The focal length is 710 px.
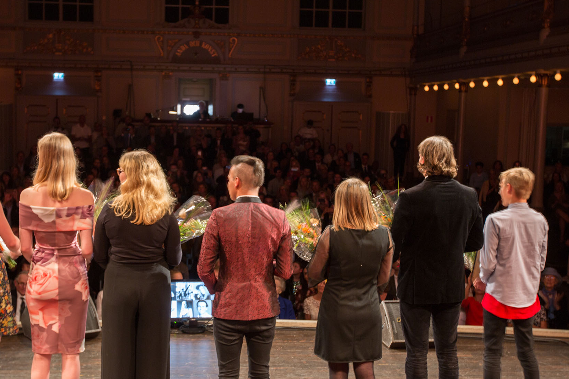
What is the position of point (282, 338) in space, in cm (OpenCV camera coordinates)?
(-2, 101, 482)

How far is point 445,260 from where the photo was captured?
3180 mm

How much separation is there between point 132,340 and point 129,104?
13.2 m

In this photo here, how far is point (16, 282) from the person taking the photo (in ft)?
18.0

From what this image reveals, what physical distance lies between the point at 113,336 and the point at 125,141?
35.2ft

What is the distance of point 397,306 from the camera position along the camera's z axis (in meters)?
4.97

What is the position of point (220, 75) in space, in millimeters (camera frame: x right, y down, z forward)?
(-1448, -2587, 15882)

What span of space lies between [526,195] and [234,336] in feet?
5.00

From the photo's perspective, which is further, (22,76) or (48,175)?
(22,76)

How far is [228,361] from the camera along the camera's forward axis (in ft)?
9.77

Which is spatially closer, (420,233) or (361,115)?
(420,233)

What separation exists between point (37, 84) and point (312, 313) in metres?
11.9

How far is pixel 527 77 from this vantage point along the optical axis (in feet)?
39.2

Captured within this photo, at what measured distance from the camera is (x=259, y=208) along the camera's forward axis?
2.97 m

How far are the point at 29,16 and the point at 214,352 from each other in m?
12.9

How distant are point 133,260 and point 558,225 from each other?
8849mm

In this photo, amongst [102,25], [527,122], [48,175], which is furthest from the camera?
[102,25]

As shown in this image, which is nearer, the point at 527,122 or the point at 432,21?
the point at 527,122

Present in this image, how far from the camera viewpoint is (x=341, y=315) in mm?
3034

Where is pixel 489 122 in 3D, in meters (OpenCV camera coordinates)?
(3.97, -1.31, 14.09)

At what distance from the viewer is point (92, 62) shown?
607 inches

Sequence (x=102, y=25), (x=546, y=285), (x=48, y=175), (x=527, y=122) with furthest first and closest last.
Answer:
(x=102, y=25), (x=527, y=122), (x=546, y=285), (x=48, y=175)

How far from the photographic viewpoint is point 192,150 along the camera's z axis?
12832 millimetres
